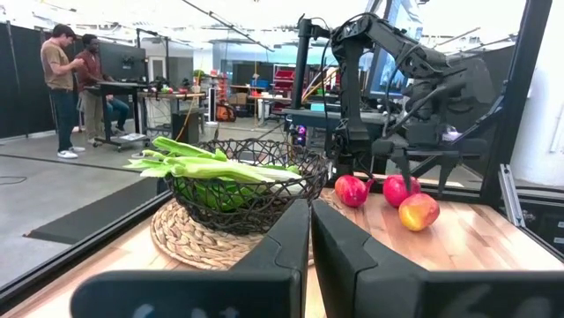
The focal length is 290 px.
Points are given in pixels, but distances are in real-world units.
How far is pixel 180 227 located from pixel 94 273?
130mm

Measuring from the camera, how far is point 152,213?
527 millimetres

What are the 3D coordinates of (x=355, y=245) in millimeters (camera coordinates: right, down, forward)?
(17, 20, 69)

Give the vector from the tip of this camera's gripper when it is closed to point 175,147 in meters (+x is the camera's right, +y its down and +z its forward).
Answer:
(-0.176, -0.042, 0.326)

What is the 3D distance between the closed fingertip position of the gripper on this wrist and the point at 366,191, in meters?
0.535

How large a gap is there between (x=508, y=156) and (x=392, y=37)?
0.373 meters

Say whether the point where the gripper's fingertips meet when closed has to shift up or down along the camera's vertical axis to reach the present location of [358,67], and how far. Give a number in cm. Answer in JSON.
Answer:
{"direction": "up", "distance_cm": 23.8}

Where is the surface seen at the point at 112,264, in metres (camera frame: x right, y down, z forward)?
(-0.232, 0.138, 0.381)

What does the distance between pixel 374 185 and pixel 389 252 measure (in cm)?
67.5

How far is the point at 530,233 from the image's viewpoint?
532mm

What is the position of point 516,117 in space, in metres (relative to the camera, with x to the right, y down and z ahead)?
(0.504, -0.097, 0.613)

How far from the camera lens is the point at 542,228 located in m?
0.642

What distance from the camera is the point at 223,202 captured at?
40.8 cm

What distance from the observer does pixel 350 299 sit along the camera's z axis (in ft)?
0.202

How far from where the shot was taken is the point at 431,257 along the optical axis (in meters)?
0.443

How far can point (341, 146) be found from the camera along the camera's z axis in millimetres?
720

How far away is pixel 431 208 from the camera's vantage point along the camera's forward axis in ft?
1.647

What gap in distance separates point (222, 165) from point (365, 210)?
329 millimetres

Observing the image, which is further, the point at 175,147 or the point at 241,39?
the point at 241,39

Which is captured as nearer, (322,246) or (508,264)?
(322,246)

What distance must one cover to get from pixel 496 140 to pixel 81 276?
0.803 meters

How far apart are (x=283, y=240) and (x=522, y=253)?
1.881 ft

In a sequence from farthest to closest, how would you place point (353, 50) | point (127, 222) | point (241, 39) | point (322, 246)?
point (241, 39) > point (353, 50) > point (127, 222) > point (322, 246)

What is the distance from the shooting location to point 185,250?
0.409 m

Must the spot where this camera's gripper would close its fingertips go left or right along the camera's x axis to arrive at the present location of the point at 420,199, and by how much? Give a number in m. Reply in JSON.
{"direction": "right", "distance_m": 0.239}

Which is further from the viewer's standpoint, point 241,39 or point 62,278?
point 241,39

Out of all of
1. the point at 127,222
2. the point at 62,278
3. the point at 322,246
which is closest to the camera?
the point at 322,246
